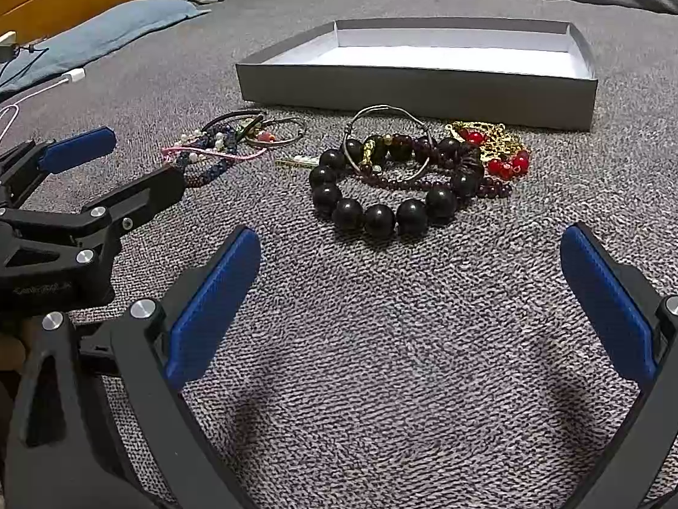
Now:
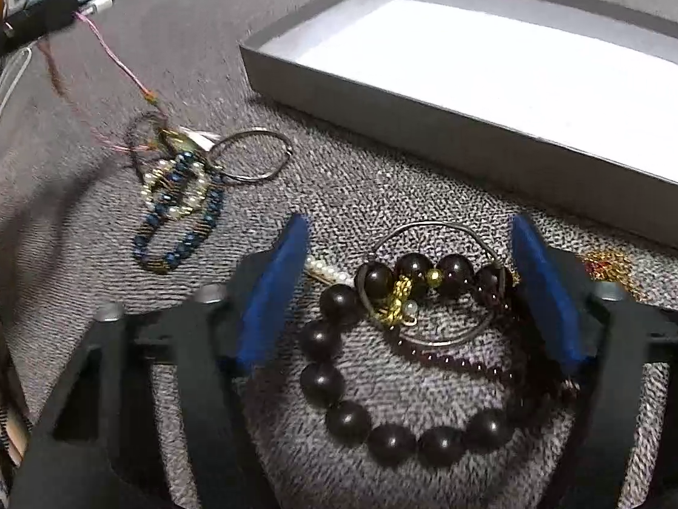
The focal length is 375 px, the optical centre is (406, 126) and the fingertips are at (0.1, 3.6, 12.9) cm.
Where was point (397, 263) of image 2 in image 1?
[365, 140]
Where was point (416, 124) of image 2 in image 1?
[365, 85]
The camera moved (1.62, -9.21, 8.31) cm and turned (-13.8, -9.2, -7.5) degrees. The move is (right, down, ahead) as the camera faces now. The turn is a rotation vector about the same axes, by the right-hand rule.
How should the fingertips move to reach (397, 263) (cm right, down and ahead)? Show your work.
Match in image 1: (365, 140)
Lens distortion: small
Corrected for the turn = (365, 140) rotated by (13.8, 9.2, 7.5) degrees = (430, 47)
Parallax in y = 47 - 263 = -216 px
Pixels from centre = 47 - 126 = -79 px
Depth = (focal length * move down - pixels from centre * move ahead) / parallax = (375 * (-9.21) - (-79) * 8.31) / (-216) = (-3453.75 - (-656.49)) / (-216) = -2797.26 / (-216) = 13.0 cm
Right of the camera ≈ -0.3 cm
Down from the camera ≈ 4.9 cm
Offset = (right, down, depth) - fingertips = (-0.3, 4.9, 13.0) - (0.1, 3.6, 12.9) = (-0.4, 1.3, 0.1) cm
Is that point where the fingertips would close? maybe
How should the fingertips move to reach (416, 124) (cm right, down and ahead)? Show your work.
Match in image 1: (365, 85)
Lens distortion: small
Corrected for the turn = (365, 85) rotated by (13.8, 9.2, 7.5) degrees = (437, -12)
Parallax in y = -12 - 124 = -136 px
Pixels from centre = -12 - 126 = -138 px
Depth = (focal length * move down - pixels from centre * move ahead) / parallax = (375 * (-9.21) - (-138) * 8.31) / (-136) = (-3453.75 - (-1146.78)) / (-136) = -2306.97 / (-136) = 17.0 cm
Right of the camera = (x - centre x) * depth / focal length = (416 - 406) * 17.0 / 375 = 0.5 cm
Down from the camera = (y - centre y) * depth / focal length = (124 - 126) * 17.0 / 375 = -0.1 cm
Offset = (right, down, depth) - fingertips = (0.5, -0.1, 17.0) - (0.1, 3.6, 12.9) = (0.4, -3.7, 4.1) cm
Is that point where the fingertips would close? no
